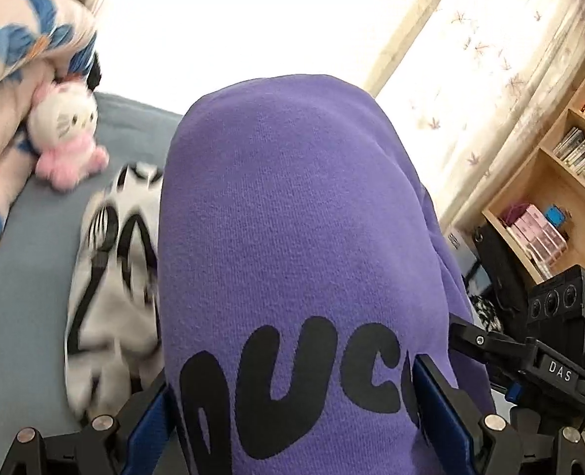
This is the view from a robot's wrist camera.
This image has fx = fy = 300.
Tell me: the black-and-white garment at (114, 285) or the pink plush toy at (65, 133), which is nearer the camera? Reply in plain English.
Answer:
Between the black-and-white garment at (114, 285) and the pink plush toy at (65, 133), the lens is nearest to the black-and-white garment.
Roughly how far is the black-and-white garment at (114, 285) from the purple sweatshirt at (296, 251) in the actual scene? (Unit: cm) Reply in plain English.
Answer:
The Euclidean distance from the black-and-white garment at (114, 285) to the purple sweatshirt at (296, 251) measures 25.1 cm.
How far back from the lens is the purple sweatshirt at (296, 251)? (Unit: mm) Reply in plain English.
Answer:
The distance between the lens and the purple sweatshirt at (296, 251) is 93 mm.
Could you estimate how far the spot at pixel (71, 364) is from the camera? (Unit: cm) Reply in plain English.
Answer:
Looking through the camera, the spot at pixel (71, 364) is about 19.3 cm away.
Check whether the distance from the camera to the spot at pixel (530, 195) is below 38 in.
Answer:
Nope
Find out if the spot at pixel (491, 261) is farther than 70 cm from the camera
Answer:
Yep
